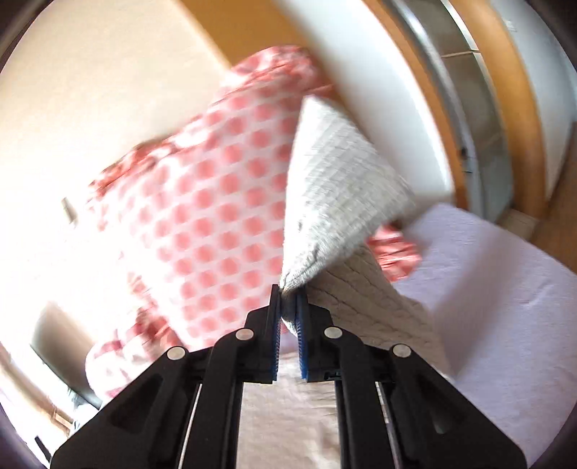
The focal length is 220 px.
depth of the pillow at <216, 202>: 27.2cm
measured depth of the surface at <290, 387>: 24.8cm
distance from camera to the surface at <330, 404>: 19.9cm
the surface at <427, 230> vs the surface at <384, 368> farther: the surface at <427, 230>
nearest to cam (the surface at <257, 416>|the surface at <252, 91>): the surface at <257, 416>
